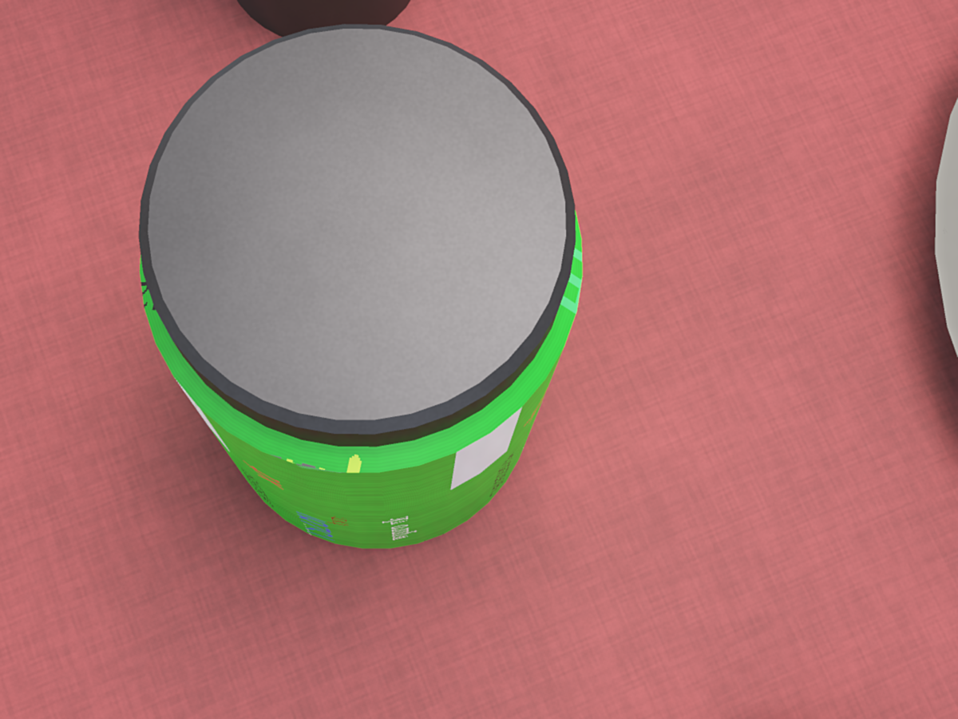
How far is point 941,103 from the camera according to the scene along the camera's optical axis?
399 mm

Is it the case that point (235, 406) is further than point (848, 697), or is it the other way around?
point (848, 697)

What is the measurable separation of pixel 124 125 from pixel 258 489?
0.125m

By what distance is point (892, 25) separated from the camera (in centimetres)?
40.5

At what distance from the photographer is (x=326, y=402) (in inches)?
8.85

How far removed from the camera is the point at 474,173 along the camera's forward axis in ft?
0.777

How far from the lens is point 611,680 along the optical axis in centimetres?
35.1

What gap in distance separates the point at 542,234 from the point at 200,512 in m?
0.162

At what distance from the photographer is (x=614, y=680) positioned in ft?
1.152

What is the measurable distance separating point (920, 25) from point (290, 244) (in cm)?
25.3

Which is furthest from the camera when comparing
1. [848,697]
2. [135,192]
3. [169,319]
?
[135,192]

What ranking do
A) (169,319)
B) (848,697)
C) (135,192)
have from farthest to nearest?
(135,192) > (848,697) > (169,319)

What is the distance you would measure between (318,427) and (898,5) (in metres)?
0.266

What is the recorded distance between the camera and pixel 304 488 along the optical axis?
10.61 inches

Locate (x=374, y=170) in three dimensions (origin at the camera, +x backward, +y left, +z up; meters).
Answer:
(-0.236, 0.018, 0.033)

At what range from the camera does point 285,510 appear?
0.327 metres

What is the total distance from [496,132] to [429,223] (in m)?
0.021

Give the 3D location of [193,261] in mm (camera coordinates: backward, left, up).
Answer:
(-230, 49, 17)

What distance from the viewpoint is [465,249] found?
0.764 feet

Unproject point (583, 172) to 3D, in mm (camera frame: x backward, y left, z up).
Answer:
(-388, -30, 54)

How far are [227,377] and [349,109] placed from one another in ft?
0.174
